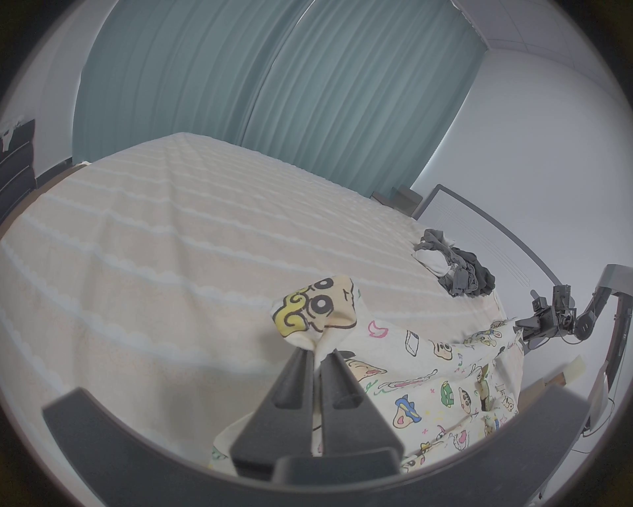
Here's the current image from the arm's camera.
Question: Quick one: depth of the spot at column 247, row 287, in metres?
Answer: 0.205 metres from the camera.

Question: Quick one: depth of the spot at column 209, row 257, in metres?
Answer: 0.210 metres from the camera.

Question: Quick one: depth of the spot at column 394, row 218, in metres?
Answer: 1.095 metres from the camera.

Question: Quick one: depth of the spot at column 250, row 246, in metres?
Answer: 0.267 metres from the camera.

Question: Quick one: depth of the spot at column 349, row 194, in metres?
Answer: 1.015 metres from the camera.

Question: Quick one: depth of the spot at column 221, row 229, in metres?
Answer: 0.264 metres from the camera.

